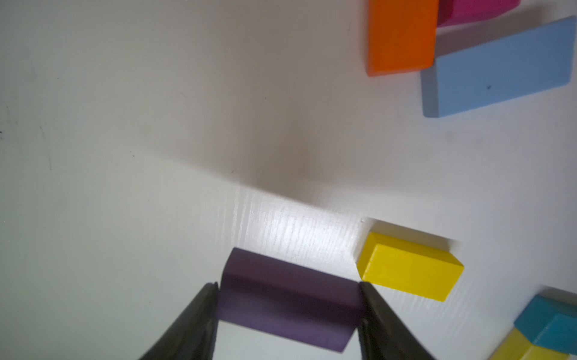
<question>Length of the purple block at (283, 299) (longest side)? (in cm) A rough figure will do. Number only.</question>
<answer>6</answer>
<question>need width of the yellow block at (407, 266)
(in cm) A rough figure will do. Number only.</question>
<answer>3</answer>
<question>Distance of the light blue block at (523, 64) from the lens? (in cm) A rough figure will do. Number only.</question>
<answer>10</answer>
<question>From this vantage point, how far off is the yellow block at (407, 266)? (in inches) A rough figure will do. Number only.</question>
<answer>5</answer>
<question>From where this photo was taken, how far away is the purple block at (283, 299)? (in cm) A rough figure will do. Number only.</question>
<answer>8</answer>
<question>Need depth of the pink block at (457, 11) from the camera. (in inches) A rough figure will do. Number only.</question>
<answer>4</answer>
